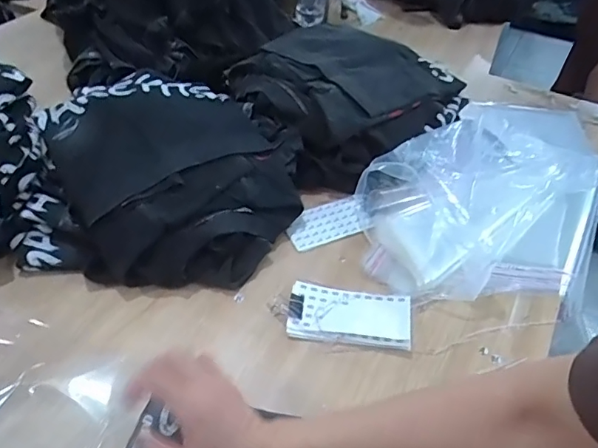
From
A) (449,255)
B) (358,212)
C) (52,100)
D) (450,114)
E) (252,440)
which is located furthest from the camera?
(52,100)

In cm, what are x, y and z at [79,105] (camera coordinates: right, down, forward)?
(-29.8, -16.0, 66.7)

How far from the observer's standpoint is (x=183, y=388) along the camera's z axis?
393mm

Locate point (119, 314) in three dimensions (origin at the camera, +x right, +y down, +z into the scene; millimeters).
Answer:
(-210, 106, 567)

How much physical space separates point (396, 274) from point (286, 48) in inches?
17.02

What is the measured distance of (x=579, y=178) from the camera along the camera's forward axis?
672 mm

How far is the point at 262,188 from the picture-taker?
2.115ft

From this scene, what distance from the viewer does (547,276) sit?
63.3 centimetres

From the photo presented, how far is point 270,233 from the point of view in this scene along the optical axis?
65.1 cm

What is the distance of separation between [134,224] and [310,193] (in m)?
0.261

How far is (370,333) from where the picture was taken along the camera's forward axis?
54.9 centimetres

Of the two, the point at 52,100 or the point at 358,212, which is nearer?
the point at 358,212

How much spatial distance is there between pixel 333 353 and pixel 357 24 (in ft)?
3.181

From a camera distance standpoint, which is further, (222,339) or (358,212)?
(358,212)

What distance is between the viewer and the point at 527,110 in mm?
910

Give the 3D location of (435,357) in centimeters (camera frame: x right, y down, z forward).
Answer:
(15.4, 15.0, 54.6)

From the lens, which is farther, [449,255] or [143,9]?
[143,9]

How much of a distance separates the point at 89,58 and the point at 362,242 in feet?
1.878

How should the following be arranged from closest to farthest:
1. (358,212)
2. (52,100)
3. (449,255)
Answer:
1. (449,255)
2. (358,212)
3. (52,100)

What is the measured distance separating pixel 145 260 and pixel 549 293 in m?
0.499

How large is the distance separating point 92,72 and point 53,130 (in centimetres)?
23.2

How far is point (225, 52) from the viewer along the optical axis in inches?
34.74

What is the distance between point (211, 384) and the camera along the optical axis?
1.339ft
